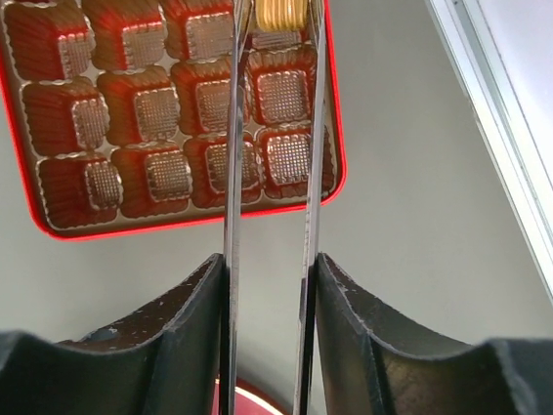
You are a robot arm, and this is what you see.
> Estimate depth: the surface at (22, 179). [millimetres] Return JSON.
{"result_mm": 212}
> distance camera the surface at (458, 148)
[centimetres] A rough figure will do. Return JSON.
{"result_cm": 27}
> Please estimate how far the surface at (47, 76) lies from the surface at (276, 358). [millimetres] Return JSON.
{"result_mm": 248}
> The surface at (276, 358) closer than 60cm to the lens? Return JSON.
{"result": true}
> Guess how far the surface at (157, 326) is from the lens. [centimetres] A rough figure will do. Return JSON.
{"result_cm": 8}
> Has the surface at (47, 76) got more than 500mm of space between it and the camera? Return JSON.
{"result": false}
